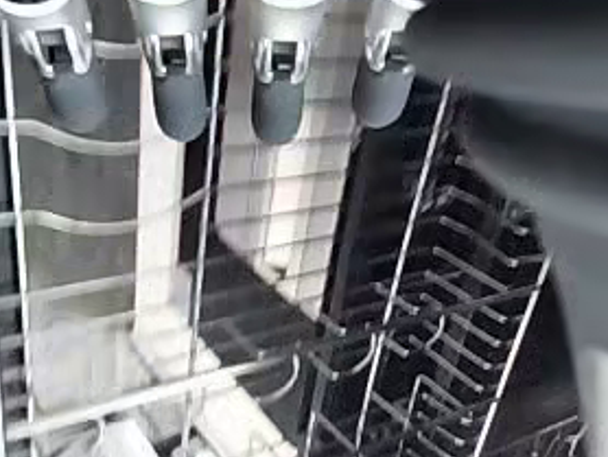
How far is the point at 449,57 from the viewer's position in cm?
6.7

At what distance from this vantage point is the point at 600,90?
59mm

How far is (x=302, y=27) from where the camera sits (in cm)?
14.1

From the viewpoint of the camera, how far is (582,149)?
0.259 ft

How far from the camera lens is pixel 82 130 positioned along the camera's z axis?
0.466ft

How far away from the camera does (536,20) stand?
5.9 centimetres

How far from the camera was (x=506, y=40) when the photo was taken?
6.2 cm

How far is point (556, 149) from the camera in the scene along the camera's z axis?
81 millimetres
